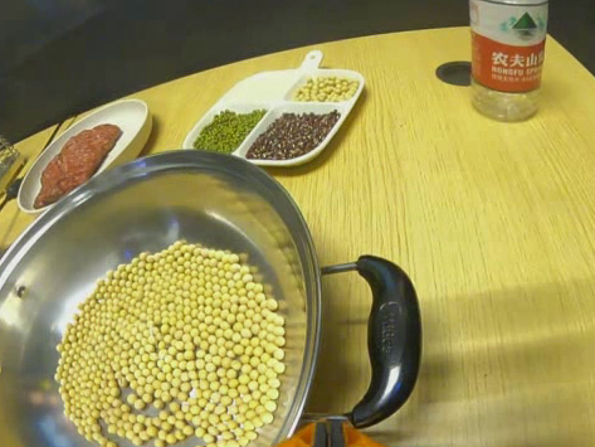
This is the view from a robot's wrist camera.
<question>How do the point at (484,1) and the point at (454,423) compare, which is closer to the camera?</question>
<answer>The point at (454,423).</answer>
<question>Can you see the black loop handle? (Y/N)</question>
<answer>Y.</answer>
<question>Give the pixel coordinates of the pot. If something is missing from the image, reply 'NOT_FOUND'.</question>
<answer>(27,340)</answer>
